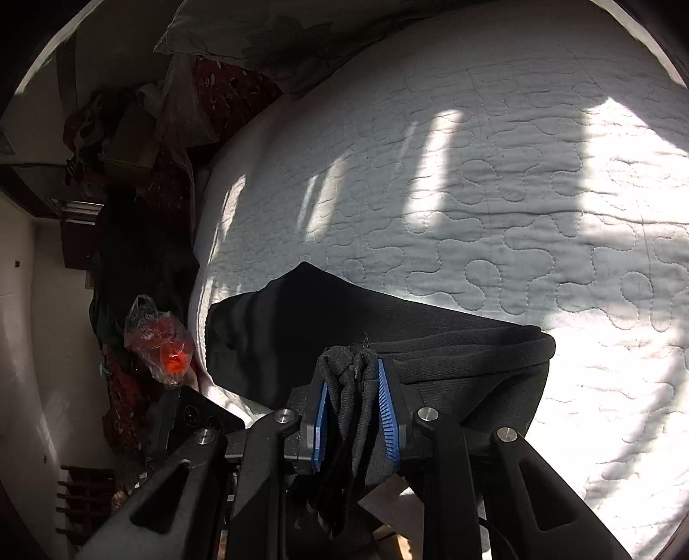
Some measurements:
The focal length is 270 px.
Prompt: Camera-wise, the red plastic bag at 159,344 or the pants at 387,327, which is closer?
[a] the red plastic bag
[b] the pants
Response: [b] the pants

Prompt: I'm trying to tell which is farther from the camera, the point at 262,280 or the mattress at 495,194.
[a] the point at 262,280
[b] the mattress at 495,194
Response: [a] the point at 262,280

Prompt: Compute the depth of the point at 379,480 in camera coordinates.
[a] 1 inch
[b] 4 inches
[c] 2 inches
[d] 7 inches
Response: [b] 4 inches

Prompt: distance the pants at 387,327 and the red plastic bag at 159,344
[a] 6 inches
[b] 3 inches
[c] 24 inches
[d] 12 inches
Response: [c] 24 inches

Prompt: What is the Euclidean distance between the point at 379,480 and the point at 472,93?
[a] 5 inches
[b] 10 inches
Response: [b] 10 inches

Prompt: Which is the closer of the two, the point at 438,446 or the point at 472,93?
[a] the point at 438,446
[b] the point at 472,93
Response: [a] the point at 438,446

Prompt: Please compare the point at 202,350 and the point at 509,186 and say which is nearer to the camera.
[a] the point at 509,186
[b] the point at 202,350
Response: [a] the point at 509,186

